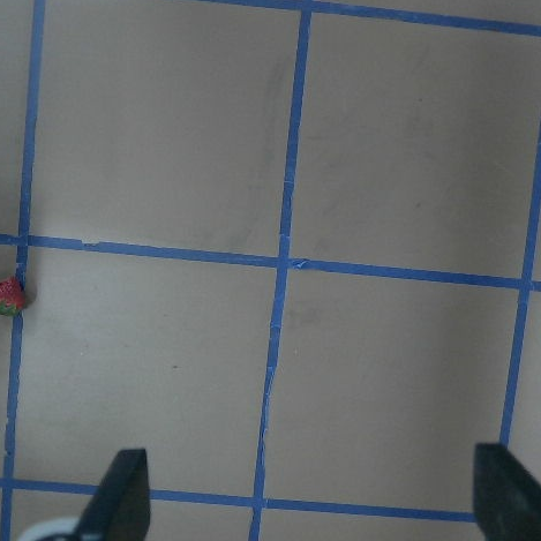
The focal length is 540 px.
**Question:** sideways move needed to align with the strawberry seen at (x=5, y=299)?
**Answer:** 24.7 centimetres to the left

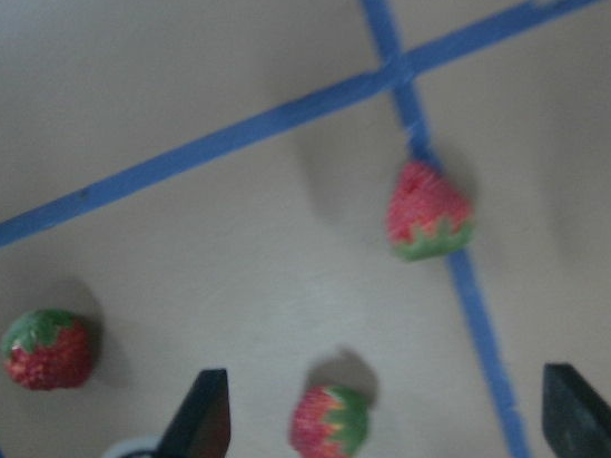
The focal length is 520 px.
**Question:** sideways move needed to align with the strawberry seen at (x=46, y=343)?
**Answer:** 13.4 centimetres to the left

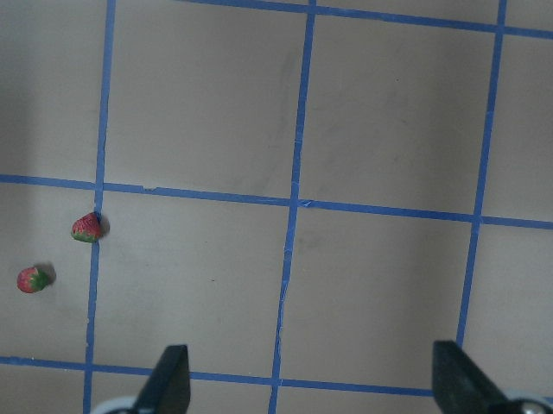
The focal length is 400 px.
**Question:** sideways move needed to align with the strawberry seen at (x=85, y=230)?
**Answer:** 24.3 centimetres to the left

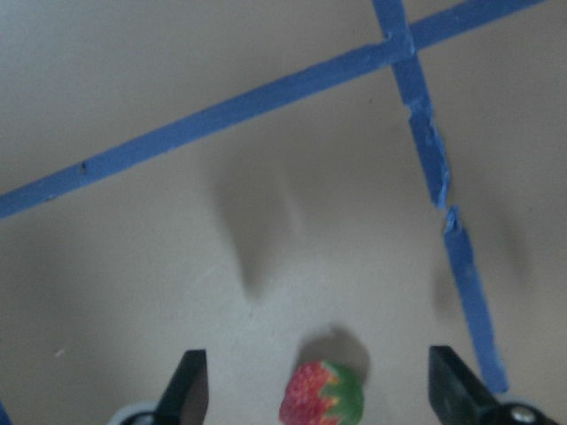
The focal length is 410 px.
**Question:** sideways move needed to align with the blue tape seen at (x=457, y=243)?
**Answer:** 5.6 centimetres to the right

